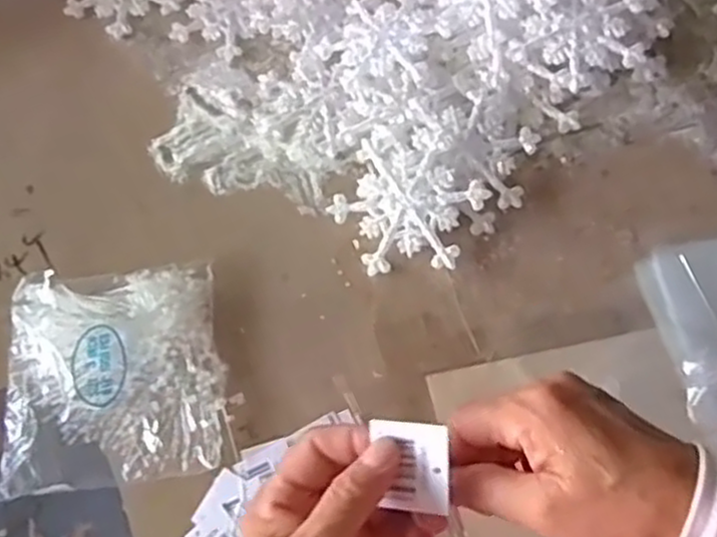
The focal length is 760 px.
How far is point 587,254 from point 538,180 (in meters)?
0.071

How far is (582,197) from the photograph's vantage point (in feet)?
1.792

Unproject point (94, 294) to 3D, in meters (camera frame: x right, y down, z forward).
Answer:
(-0.176, 0.017, 0.512)

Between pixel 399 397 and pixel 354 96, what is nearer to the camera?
pixel 399 397

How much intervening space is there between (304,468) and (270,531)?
0.031 metres

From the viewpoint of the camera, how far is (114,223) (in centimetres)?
55.9

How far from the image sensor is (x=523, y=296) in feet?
1.679

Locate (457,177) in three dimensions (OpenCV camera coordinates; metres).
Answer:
(0.070, -0.064, 0.534)

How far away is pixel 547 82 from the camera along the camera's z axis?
0.576 m

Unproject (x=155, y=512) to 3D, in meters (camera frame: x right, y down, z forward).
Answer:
(-0.121, 0.146, 0.457)

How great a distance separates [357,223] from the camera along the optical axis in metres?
0.536

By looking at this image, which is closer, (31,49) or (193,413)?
(193,413)

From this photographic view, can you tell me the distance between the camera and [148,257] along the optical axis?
1.764 feet

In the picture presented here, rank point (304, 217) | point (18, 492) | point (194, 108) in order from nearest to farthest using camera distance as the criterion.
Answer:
point (18, 492) < point (304, 217) < point (194, 108)

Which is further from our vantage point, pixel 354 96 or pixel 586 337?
pixel 354 96

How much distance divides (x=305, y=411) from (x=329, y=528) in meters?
0.173

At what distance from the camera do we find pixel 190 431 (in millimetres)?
472

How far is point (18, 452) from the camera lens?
47.6 centimetres

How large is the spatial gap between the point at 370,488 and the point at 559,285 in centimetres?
24.4

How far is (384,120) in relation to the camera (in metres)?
0.571

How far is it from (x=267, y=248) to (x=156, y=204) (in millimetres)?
95

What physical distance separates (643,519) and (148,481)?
0.292 metres

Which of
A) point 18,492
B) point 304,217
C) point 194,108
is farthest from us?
point 194,108
